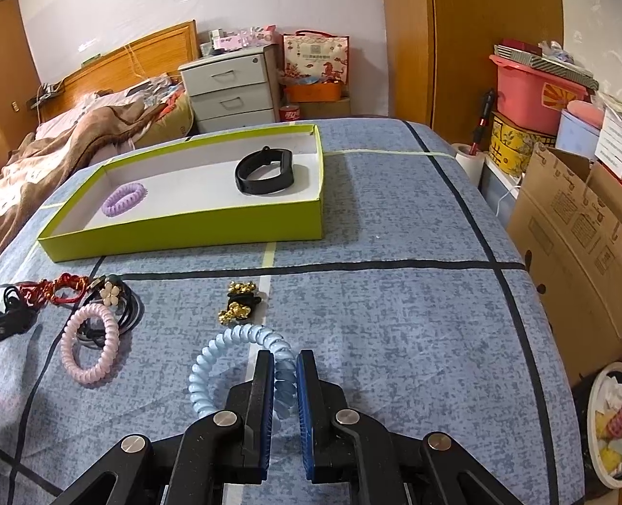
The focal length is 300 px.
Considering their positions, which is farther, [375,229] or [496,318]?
[375,229]

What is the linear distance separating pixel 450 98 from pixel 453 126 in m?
0.107

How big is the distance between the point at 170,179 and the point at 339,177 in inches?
7.30

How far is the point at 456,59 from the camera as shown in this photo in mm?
730

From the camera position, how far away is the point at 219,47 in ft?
4.093

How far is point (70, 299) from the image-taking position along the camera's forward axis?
16.9 cm

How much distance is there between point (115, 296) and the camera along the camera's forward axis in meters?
0.164

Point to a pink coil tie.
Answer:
(90,350)

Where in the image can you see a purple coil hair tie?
[124, 199]

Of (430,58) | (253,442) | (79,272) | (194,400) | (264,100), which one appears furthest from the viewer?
(264,100)

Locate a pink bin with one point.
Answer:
(535, 87)

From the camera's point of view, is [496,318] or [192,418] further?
[496,318]

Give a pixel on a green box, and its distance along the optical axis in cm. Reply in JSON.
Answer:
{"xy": [187, 233], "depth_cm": 19.9}

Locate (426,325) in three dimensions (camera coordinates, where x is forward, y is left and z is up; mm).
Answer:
(148, -63, -38)

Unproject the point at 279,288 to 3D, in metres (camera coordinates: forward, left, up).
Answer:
(0.175, 0.019, -0.021)

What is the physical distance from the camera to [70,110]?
4.278 feet

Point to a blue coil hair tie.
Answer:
[235,362]

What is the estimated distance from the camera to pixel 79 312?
151mm

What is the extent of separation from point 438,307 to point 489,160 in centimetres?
96.9

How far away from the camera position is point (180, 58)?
1315 millimetres

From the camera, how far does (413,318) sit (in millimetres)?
152

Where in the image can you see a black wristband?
[266, 170]
